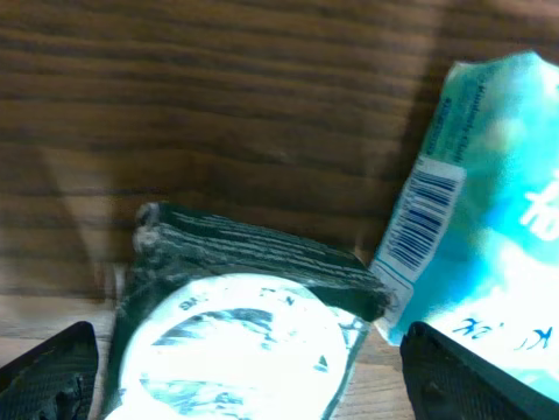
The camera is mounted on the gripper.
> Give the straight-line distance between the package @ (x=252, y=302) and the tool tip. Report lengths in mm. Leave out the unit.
16
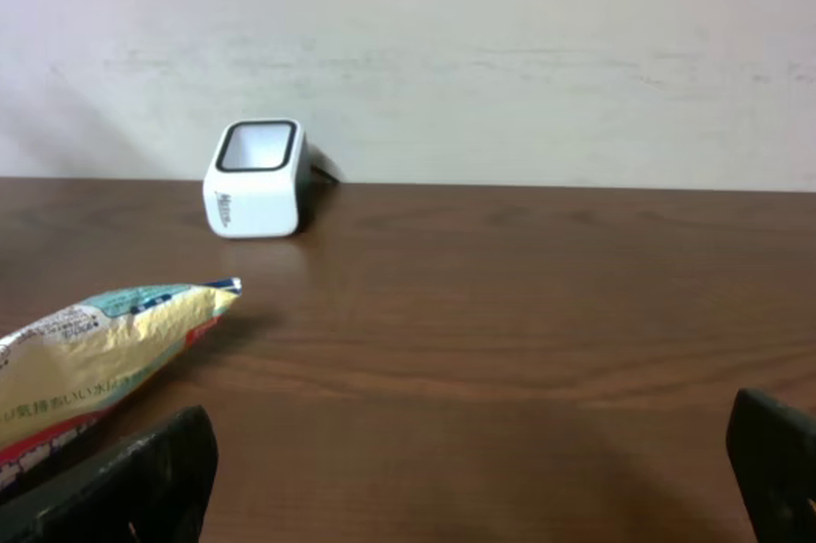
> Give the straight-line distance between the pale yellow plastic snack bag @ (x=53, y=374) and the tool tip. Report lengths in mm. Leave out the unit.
255
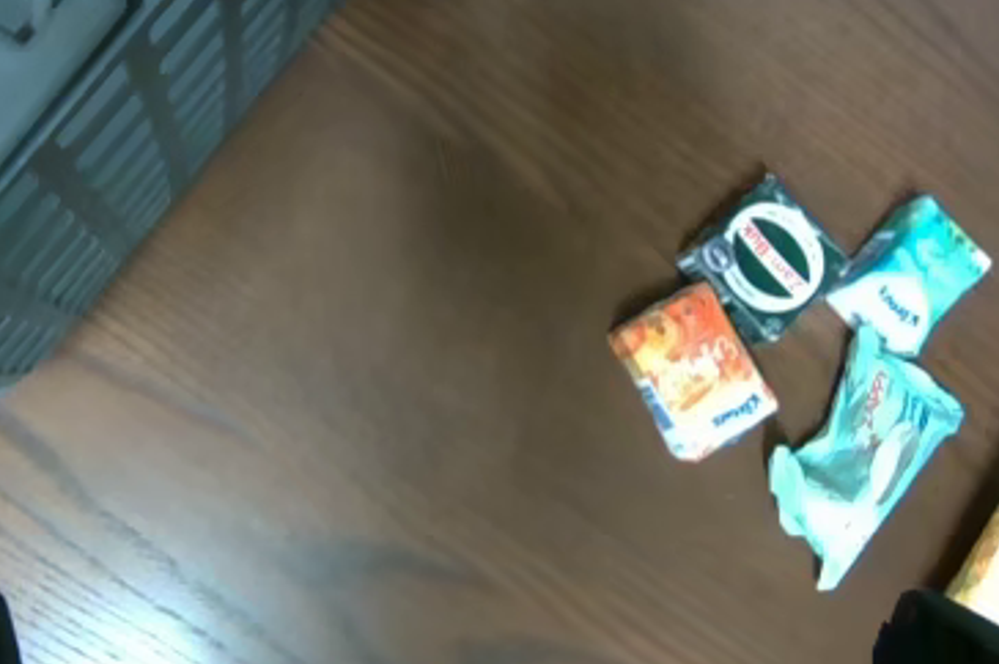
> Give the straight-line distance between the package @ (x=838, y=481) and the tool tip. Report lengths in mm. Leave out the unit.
403
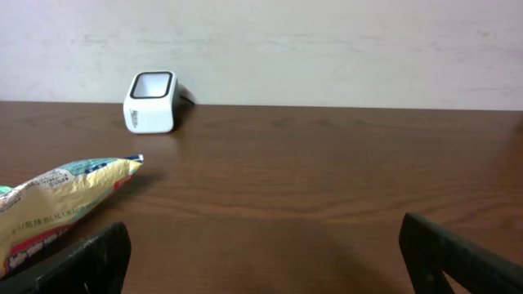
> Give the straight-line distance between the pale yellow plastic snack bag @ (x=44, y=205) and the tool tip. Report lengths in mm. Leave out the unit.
255
